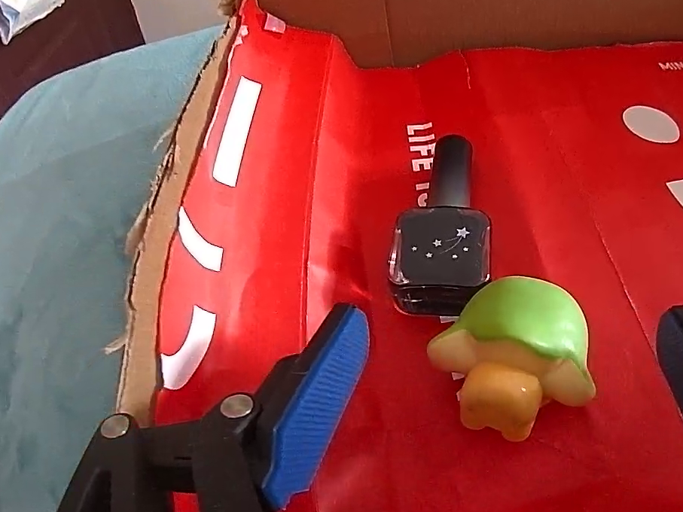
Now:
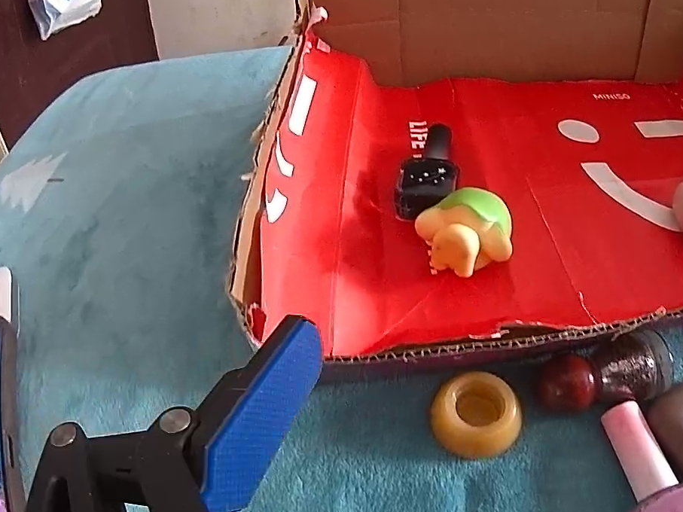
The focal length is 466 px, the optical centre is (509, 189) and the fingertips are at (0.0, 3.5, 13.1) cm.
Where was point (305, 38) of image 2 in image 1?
[240, 21]
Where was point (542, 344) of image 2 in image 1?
out of view
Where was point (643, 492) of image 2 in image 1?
out of view
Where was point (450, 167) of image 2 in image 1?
[476, 221]
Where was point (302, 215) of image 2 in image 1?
[241, 340]
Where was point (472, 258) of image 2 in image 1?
[530, 421]
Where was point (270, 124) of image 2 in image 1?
[165, 191]
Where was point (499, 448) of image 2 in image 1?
out of view
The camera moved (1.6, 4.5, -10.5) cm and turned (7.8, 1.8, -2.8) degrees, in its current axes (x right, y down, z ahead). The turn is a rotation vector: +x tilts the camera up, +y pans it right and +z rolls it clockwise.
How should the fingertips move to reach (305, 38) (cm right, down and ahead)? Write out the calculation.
In image 1: (240, 21)
Lens distortion: too large to triangulate
Depth by eye ≈ 28.7 cm
Right of the camera ≈ -14.1 cm
Down from the camera ≈ -10.4 cm
Offset = (right, down, depth) - fingertips = (-14.1, -10.4, 28.7) - (0.0, 3.5, 13.1) = (-14.1, -13.9, 15.6) cm
Between the fingers? no
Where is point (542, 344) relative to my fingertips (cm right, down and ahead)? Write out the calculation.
In image 1: out of view, so can't triangulate
Depth by eye ≈ 16.3 cm
Right of the camera ≈ 1.2 cm
Down from the camera ≈ 5.6 cm
Offset = (right, down, depth) - fingertips = (1.2, 5.6, 16.3) - (0.0, 3.5, 13.1) = (1.2, 2.1, 3.2) cm
Between the fingers? no
